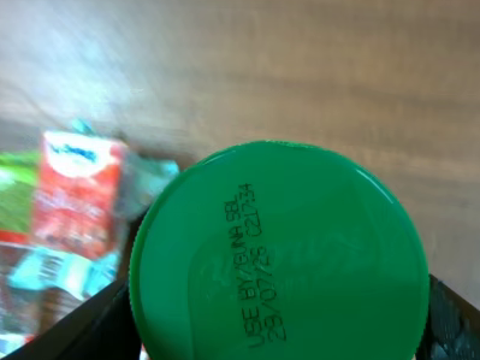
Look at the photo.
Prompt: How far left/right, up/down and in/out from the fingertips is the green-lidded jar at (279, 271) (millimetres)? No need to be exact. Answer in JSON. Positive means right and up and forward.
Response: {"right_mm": 0, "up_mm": 15, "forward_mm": -9}

